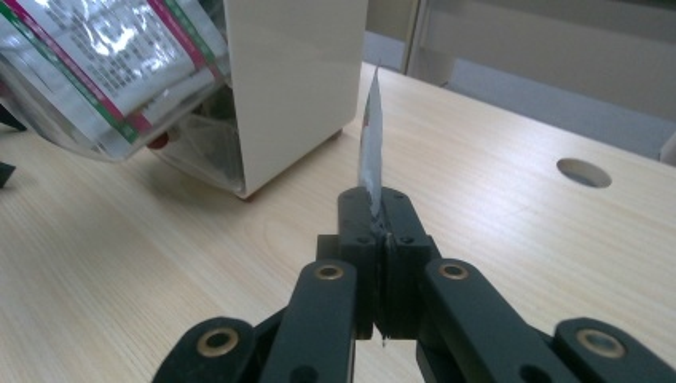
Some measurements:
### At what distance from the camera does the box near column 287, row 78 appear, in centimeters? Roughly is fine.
approximately 24 cm

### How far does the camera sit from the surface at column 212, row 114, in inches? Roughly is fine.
approximately 9 in

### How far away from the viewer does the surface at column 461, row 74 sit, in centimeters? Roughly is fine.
approximately 203 cm

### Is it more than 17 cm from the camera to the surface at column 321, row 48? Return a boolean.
true

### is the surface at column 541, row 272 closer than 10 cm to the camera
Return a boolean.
false

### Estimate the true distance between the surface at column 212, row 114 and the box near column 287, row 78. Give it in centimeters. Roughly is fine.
approximately 6 cm

